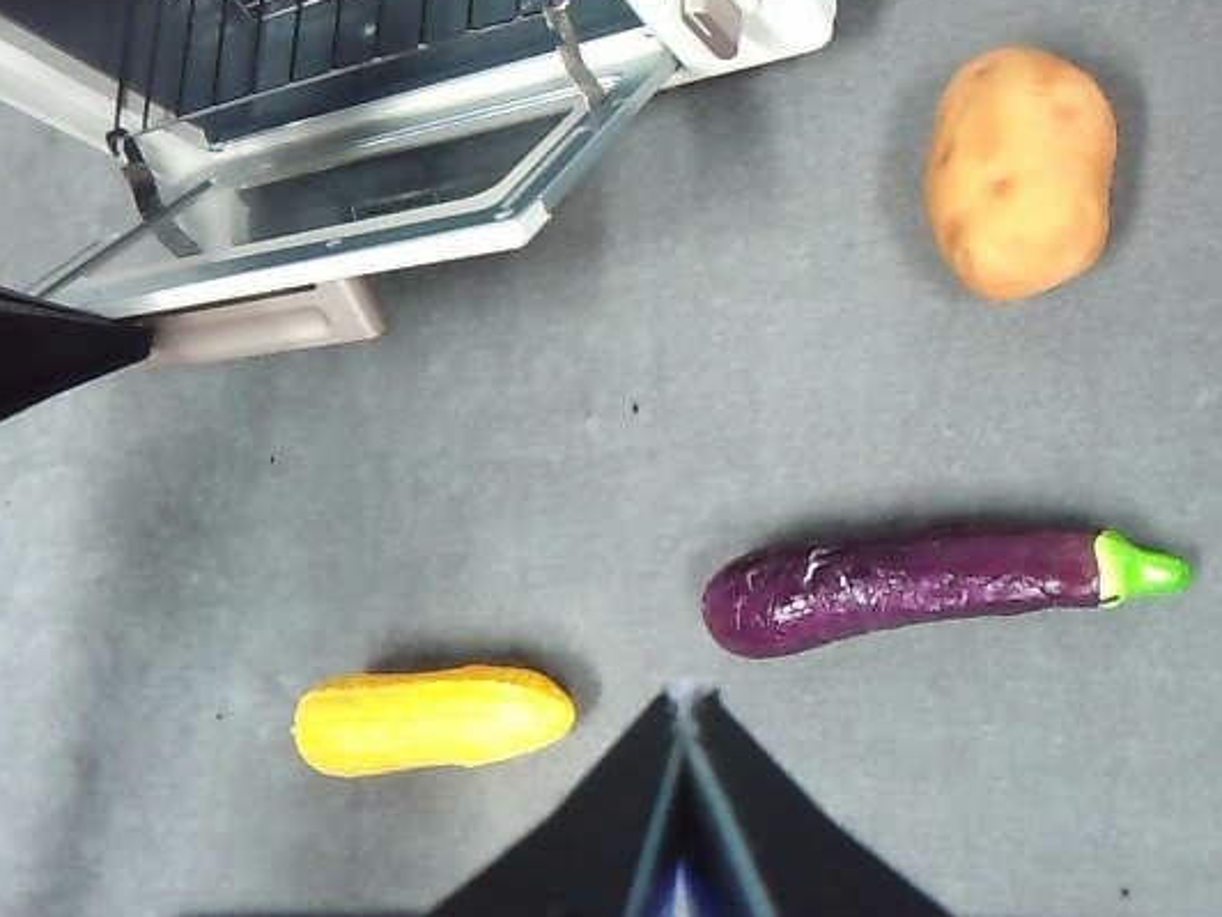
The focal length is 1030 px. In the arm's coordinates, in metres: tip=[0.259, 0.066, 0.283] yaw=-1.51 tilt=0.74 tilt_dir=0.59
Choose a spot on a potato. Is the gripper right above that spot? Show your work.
Potato: at (1021, 173)
Where the gripper would land: (1002, 761)
Offset right in the picture ≈ 0.027 m
Offset up in the picture ≈ 0.193 m
Picture right, in the arm's axes = (cos(yaw), sin(yaw)) = (cos(-1.51), sin(-1.51)) = (0.061, -0.998)
Picture up, in the arm's axes = (-sin(yaw), cos(yaw)) = (0.998, 0.061)
Move = offset right × picture right + offset up × picture up = 0.027 × (0.061, -0.998) + 0.193 × (0.998, 0.061) = (0.194, -0.015) m
Goal = tip + move = (0.259, 0.066) + (0.194, -0.015) = (0.453, 0.051) m
Distance to move = √(0.194² + (-0.015)²) = 0.195 m
Lined up (within 0.02 m)? 0.195 ≥ 0.02, so no
